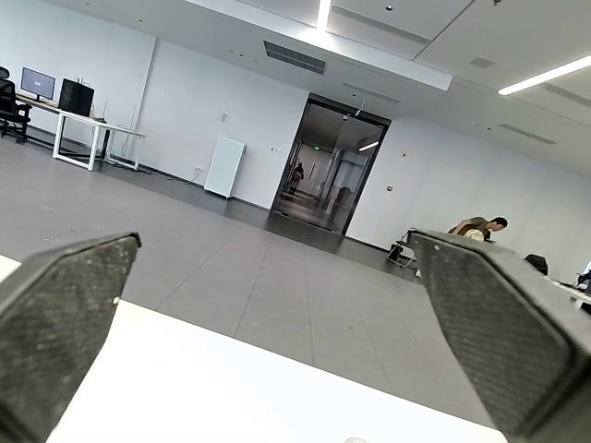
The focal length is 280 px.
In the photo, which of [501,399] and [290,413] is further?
[290,413]

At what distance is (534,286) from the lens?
0.180 ft

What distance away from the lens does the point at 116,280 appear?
0.081m

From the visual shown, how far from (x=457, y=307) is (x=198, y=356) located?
406mm

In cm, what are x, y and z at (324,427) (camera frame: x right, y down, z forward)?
(4.7, 25.4, 35.9)

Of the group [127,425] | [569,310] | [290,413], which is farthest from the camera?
[290,413]

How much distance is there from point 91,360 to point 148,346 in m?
0.371

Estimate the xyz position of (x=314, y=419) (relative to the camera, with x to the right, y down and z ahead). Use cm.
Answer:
(3.4, 24.9, 36.7)

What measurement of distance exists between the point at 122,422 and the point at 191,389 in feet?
0.261

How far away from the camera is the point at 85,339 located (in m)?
0.068

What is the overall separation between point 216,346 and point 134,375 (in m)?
0.118

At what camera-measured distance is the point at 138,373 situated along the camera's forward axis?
1.128 feet

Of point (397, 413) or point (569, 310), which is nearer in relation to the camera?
point (569, 310)

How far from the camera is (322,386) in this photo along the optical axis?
42.8 centimetres

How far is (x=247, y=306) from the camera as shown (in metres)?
2.045

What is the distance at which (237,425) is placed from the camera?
12.70 inches

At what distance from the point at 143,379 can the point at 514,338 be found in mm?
391

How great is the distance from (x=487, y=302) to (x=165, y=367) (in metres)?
0.399

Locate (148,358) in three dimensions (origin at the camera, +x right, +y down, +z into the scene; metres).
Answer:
(-0.184, 0.170, 0.369)

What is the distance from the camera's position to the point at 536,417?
0.050 meters

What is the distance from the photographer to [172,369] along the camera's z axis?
1.200ft

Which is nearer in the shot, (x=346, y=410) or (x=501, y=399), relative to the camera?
(x=501, y=399)

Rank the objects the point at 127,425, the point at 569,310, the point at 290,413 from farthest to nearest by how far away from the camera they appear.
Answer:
the point at 290,413 → the point at 127,425 → the point at 569,310
